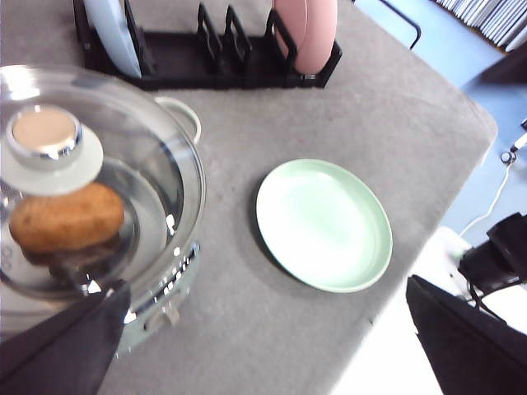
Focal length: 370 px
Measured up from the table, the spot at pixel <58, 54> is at 0.00 m.
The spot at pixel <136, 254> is 0.03 m above the table.
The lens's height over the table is 0.43 m.
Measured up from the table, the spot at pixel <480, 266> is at 0.04 m.
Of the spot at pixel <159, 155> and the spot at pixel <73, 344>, the spot at pixel <73, 344> is higher.
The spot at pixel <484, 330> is 0.36 m above the table.
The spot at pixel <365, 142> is 0.00 m above the table.
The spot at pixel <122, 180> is 0.04 m above the table.
